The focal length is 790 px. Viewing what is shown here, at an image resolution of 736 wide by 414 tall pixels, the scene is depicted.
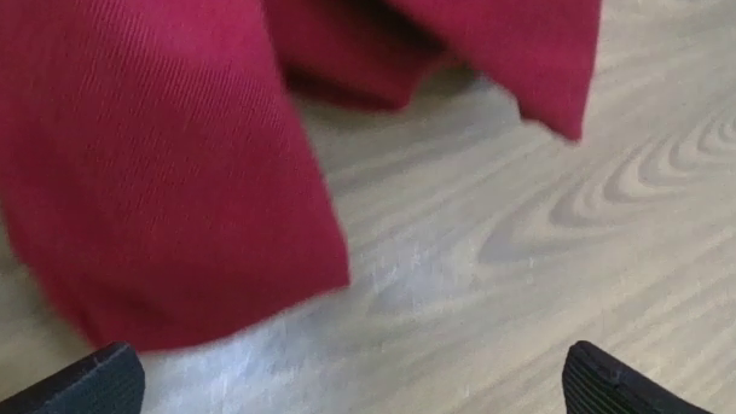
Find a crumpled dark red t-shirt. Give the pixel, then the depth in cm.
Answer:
[149, 53], 13.9 cm

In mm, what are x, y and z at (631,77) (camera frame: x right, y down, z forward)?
(102, -50, 306)

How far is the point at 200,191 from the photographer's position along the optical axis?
0.492 ft

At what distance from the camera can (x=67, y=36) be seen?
140mm

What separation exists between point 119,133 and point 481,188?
146 mm

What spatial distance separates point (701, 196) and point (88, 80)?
0.268 meters

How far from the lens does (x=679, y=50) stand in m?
0.323

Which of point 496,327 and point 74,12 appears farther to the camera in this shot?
point 496,327

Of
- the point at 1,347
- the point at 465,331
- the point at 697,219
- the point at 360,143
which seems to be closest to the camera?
the point at 1,347

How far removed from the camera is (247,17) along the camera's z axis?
0.489 ft

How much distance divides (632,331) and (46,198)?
0.754ft

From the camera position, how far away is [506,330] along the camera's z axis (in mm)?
270

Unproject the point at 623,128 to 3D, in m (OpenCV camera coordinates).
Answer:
(0.098, -0.030, 0.304)

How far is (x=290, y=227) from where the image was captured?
6.16 inches

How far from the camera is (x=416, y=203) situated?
25.0 cm

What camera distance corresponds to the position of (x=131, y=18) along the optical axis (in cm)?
13.8

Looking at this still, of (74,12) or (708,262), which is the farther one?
(708,262)
